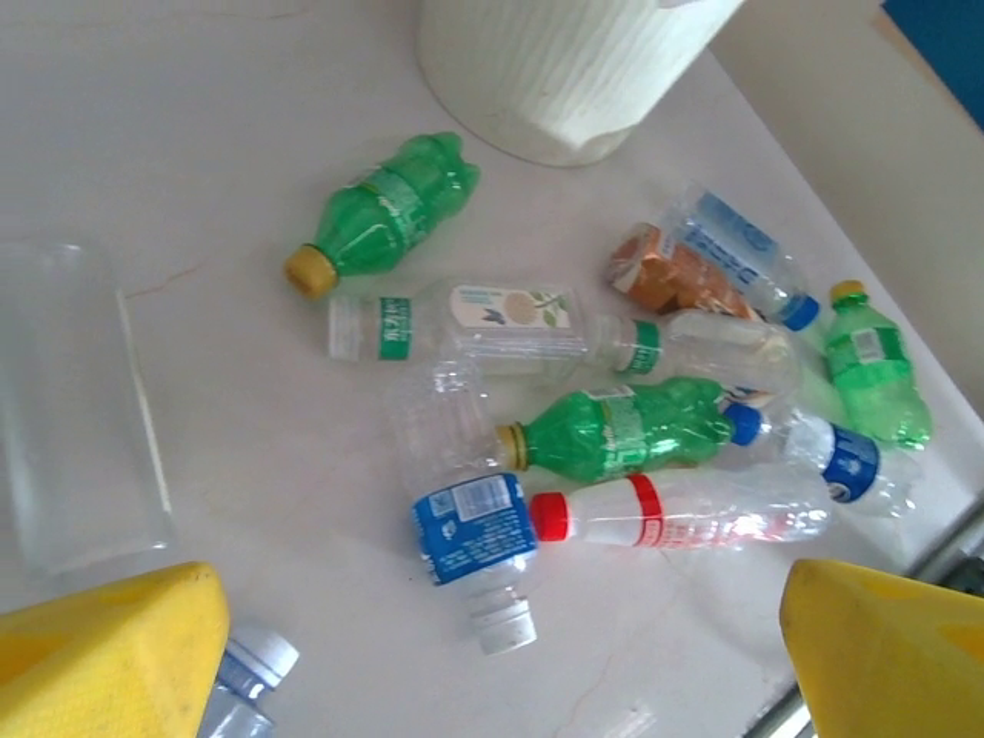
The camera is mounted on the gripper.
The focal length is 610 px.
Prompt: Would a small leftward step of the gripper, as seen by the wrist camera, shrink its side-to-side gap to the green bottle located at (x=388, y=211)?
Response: yes

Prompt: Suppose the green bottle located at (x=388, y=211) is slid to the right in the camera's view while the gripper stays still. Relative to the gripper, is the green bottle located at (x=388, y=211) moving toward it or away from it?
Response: toward it

